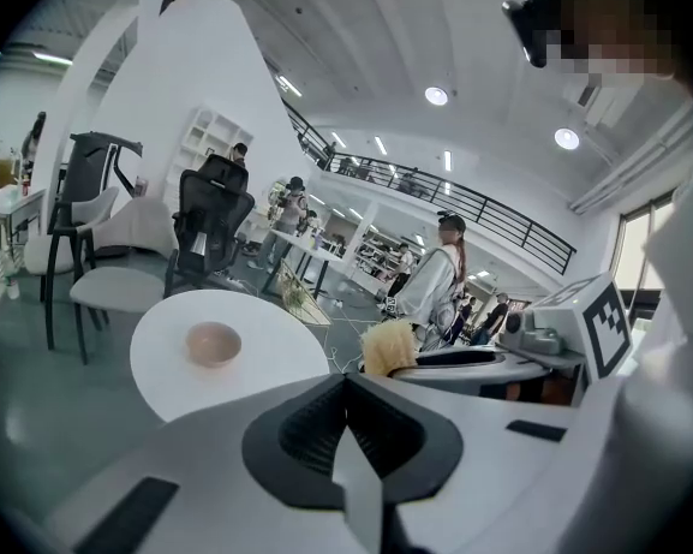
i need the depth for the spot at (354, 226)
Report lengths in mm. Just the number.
5241
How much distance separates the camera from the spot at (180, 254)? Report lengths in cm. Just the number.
99.5
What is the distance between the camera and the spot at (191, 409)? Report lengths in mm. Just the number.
205
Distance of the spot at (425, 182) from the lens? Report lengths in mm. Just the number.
4358
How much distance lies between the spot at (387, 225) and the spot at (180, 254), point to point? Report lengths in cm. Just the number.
499.5
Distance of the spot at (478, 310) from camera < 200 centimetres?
No
